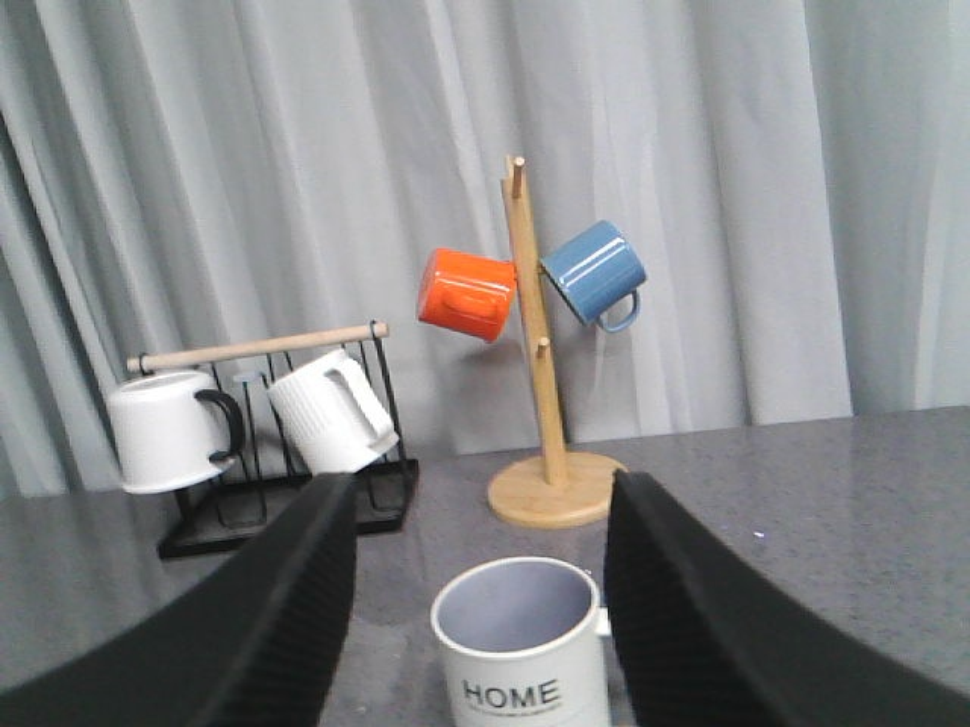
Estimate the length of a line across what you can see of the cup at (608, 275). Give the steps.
True size ≈ 7.0 cm
Edge pixels: (567, 303), (637, 257)
Size in the image = sqrt((637 - 567)^2 + (303 - 257)^2) = 84 px
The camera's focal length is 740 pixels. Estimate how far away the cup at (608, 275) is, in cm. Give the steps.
Distance from the camera = focal length * true size / size in the image = 740 * 7.0 / 84 = 61.7 cm
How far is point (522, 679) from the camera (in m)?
0.340
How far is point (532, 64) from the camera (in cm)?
69.9
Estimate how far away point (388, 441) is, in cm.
64.8
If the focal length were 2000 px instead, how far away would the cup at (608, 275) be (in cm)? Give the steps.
Distance from the camera = focal length * true size / size in the image = 2000 * 7.0 / 84 = 166.7 cm
